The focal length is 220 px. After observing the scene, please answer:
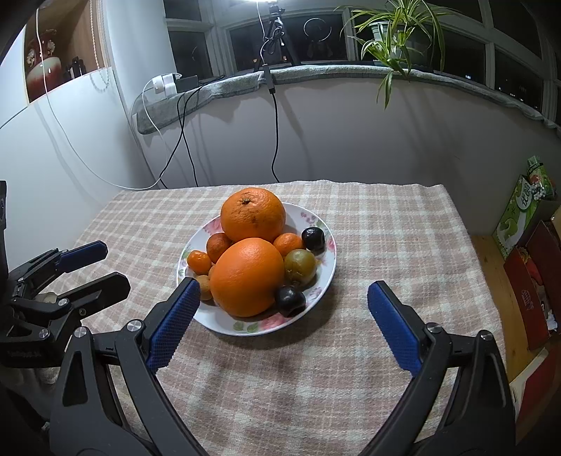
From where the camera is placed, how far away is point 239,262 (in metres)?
0.176

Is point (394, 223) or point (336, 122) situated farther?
point (336, 122)

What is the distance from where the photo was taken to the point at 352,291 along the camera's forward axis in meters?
0.205

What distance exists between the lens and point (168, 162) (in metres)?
0.583

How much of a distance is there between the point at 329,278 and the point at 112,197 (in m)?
0.635

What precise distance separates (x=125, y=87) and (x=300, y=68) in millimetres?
552

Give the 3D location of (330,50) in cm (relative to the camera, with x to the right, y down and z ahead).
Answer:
(24.9, -89.6, 84.8)

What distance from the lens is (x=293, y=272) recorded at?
0.190 metres

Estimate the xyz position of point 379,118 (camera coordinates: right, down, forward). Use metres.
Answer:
(0.207, -0.218, 0.388)

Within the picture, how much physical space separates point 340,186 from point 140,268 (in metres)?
0.350

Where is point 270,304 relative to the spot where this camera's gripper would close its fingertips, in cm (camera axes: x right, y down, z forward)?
(-1.1, 3.6, 4.9)

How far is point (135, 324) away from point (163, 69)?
0.898 m

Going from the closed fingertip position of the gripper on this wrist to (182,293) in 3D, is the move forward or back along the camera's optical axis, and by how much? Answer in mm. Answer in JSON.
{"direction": "back", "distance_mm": 35}

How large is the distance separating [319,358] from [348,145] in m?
0.428

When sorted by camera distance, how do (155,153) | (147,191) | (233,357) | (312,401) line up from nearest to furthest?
(312,401) → (233,357) → (147,191) → (155,153)

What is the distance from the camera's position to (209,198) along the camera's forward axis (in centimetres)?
38.5

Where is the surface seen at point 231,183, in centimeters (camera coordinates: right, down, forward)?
(-14.5, -10.9, 60.0)

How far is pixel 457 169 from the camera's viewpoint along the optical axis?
0.398m

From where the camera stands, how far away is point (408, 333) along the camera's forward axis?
0.066 meters

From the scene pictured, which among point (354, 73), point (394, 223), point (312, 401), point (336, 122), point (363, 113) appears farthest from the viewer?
point (336, 122)

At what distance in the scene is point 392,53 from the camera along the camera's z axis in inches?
8.51

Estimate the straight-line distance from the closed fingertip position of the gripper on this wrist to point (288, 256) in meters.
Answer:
0.068

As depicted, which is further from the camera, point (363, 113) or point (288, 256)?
point (363, 113)

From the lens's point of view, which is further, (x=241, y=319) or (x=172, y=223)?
(x=172, y=223)

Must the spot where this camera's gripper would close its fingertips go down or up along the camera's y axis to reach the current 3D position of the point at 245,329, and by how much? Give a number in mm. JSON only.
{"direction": "down", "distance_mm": 55}

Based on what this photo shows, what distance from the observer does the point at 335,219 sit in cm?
29.3

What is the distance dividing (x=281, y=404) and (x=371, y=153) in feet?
1.599
